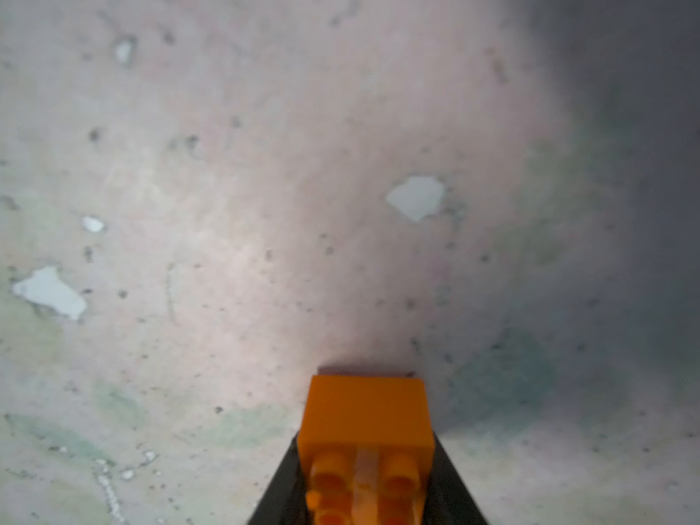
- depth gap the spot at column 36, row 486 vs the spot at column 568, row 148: 5.4 centimeters
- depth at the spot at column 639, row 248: 6.9 centimeters
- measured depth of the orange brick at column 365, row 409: 7.6 centimeters
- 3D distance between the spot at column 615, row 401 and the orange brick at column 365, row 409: 8.0 centimeters
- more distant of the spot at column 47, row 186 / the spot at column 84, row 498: the spot at column 84, row 498
